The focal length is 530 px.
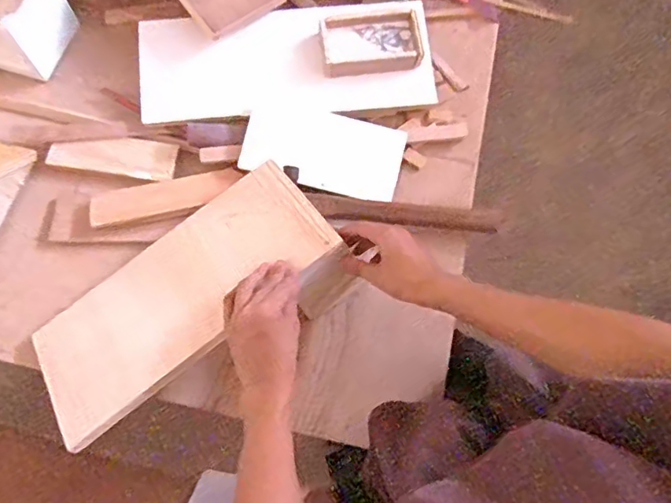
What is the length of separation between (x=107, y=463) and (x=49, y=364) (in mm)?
157

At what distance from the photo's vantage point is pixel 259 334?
0.571 metres

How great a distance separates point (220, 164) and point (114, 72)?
23.5 centimetres

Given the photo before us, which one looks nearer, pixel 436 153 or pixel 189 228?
pixel 189 228

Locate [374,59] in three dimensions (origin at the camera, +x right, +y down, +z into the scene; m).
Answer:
(0.058, -0.284, 0.778)

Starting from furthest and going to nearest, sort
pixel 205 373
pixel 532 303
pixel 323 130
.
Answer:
pixel 323 130 > pixel 205 373 > pixel 532 303

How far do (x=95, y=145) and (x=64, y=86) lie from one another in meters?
0.119

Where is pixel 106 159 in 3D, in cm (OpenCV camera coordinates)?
(-33.6, -13.5, 77.2)

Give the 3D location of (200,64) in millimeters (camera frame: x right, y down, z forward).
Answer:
(-197, -271, 762)

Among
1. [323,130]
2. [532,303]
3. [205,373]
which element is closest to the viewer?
[532,303]

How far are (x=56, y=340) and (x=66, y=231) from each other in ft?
0.555

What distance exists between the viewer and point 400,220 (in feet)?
2.454

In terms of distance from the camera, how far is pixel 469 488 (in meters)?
0.391

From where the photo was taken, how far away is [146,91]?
2.482 feet

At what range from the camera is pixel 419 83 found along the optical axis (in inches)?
30.88

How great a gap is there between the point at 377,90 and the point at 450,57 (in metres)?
0.162

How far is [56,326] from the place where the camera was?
678mm

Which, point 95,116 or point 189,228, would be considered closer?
point 189,228

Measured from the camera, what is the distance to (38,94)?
0.802 meters

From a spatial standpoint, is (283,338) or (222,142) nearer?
(283,338)

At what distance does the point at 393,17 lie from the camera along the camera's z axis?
0.778 meters

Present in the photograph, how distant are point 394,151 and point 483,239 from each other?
0.580ft

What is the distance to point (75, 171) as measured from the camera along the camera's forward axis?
2.520ft
